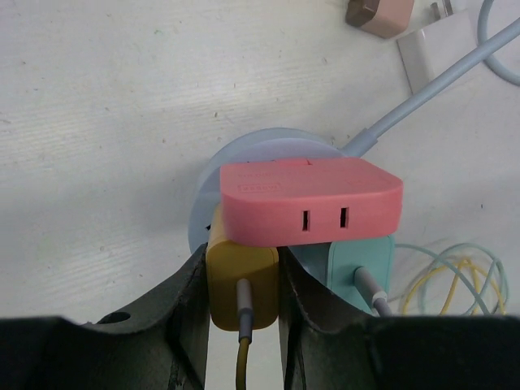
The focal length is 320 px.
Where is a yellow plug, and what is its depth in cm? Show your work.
Location: (231, 262)
Endpoints: (206, 268), (278, 268)
Span in the image = 278 − 206 = 72 px
Actual span ≈ 2.7 cm
Distance from the camera = focal length × actual span / span in the image = 320 × 2.7 / 72 = 12.0 cm
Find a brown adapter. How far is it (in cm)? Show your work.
Location: (383, 18)
Endpoints: (346, 19), (409, 19)
Span in the image = 409 − 346 = 63 px
Actual span ≈ 4.8 cm
Distance from the camera = focal length × actual span / span in the image = 320 × 4.8 / 63 = 24.4 cm
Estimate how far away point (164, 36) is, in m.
0.23
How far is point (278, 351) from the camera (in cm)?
29.0
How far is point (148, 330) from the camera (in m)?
0.06
